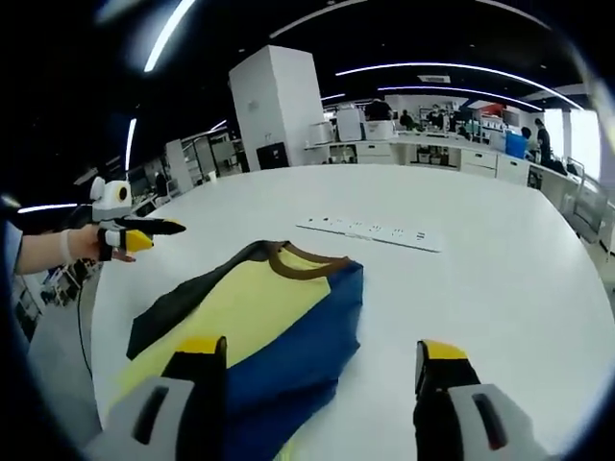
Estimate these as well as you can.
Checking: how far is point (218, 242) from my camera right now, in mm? 439
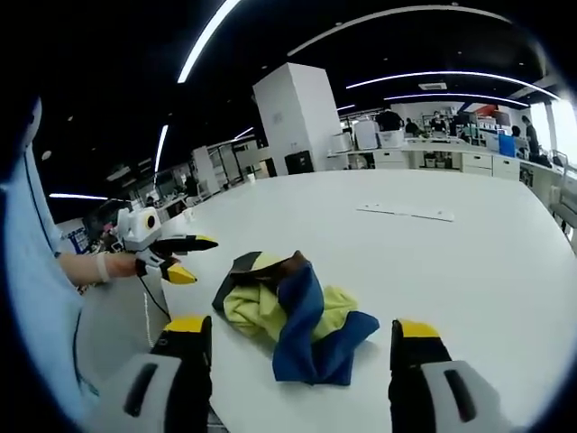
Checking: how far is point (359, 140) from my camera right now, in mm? 2211
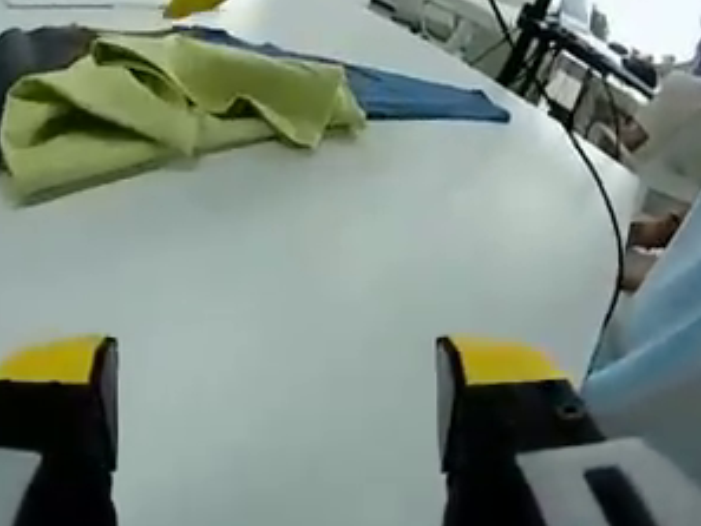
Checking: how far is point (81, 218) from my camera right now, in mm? 228
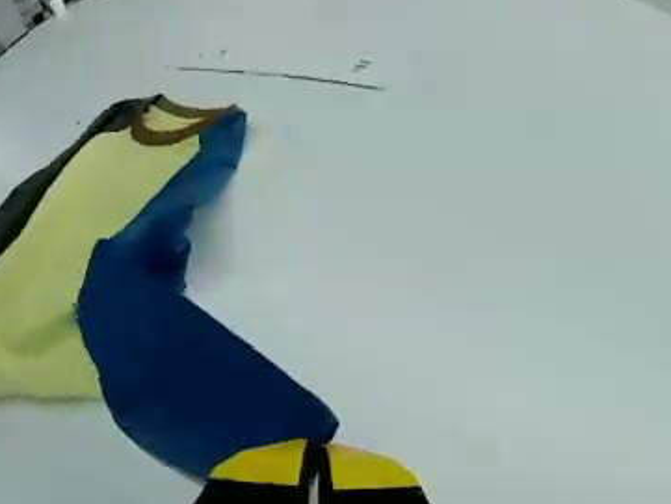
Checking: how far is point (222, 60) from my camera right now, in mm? 438
